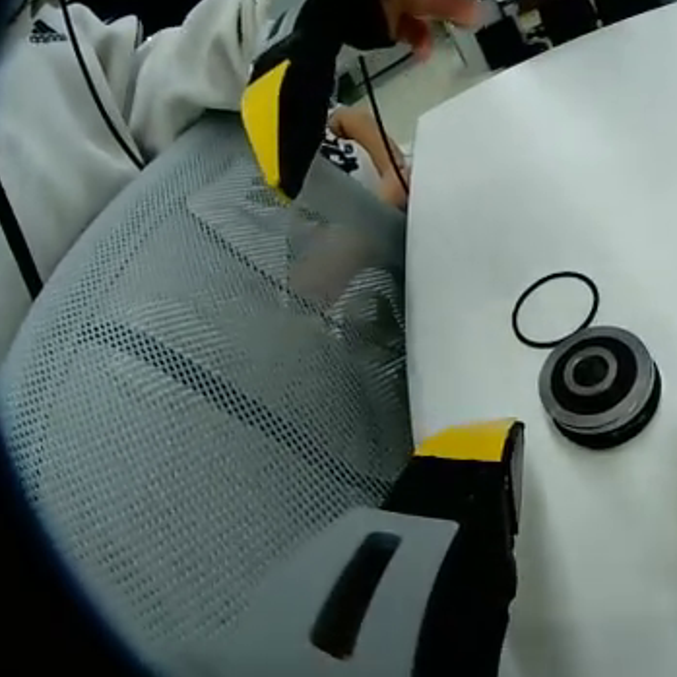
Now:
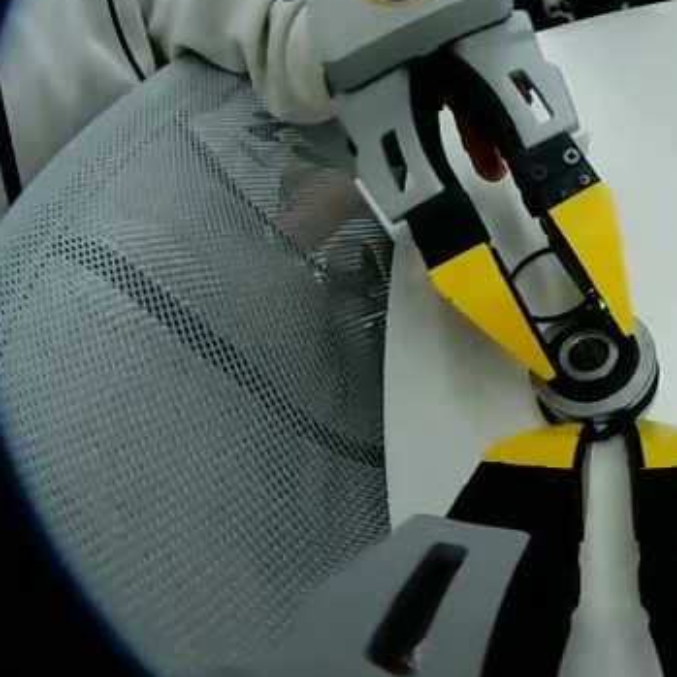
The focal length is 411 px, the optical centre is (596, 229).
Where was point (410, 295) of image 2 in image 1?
[423, 338]
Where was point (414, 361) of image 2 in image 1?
[434, 399]
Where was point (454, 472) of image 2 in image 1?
hidden
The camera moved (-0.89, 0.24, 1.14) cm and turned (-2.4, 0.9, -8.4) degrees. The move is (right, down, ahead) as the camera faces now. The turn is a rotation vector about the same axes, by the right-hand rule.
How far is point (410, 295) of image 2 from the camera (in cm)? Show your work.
Match in image 1: (423, 338)
Lens distortion: too large to triangulate
Depth ≈ 19.0 cm
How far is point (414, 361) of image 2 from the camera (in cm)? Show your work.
Match in image 1: (434, 399)
Lens distortion: too large to triangulate
Depth ≈ 15.8 cm
